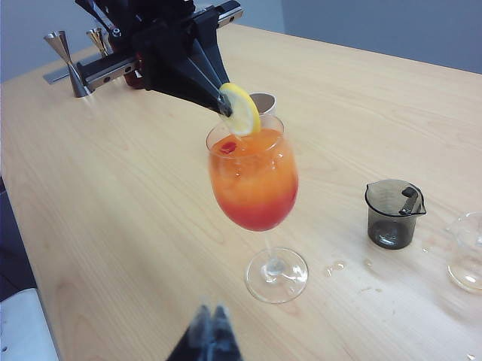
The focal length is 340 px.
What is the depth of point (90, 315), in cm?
41.1
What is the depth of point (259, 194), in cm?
27.0
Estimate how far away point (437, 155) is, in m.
0.50
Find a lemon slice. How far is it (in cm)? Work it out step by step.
Location: (243, 123)
Opposite edges: (227, 83), (247, 134)
Span in pixels = sqrt((247 - 227)^2 + (134 - 83)^2) = 55 px
Actual span ≈ 4.6 cm
Distance from the camera = focal length * actual span / span in pixels = 340 * 4.6 / 55 = 28.4 cm
